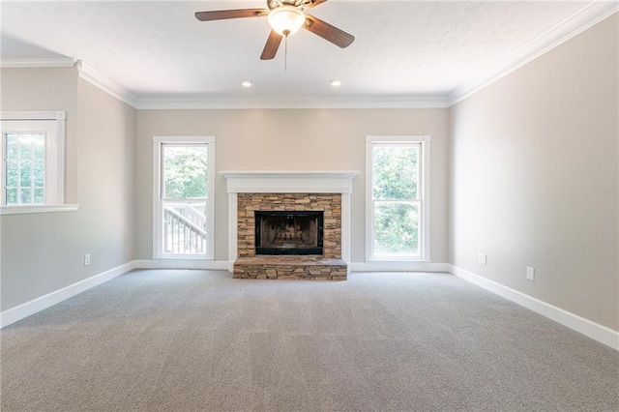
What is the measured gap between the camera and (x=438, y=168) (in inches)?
182

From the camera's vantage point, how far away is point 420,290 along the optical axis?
3.68 meters

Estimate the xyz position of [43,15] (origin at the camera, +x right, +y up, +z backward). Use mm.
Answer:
(-2363, 1686, -2568)

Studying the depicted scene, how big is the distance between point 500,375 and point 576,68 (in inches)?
105

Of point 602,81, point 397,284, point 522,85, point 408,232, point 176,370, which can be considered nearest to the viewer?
point 176,370

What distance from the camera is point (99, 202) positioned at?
386 centimetres

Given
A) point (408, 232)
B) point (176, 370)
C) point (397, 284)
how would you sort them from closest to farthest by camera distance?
point (176, 370)
point (397, 284)
point (408, 232)

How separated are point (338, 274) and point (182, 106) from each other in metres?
3.62

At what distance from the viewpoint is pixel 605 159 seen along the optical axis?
7.66 feet

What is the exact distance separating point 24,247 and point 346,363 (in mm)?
3214

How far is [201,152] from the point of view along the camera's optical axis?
476 cm

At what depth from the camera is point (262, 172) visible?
447 cm

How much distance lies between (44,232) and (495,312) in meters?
4.75

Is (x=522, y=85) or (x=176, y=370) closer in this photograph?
(x=176, y=370)

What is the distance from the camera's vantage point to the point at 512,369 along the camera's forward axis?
1971mm

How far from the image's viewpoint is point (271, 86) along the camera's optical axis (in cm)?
415

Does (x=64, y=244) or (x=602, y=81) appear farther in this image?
(x=64, y=244)

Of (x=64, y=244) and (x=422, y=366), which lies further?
(x=64, y=244)

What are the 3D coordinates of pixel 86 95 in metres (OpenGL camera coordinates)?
(-2.77, 1.38, -3.60)

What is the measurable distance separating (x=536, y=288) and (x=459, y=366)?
1665mm

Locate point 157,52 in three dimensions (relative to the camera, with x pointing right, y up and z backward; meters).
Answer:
(-1.67, 1.68, -3.18)

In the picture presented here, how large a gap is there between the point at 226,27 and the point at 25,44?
2228mm

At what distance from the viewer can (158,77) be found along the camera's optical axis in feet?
12.7
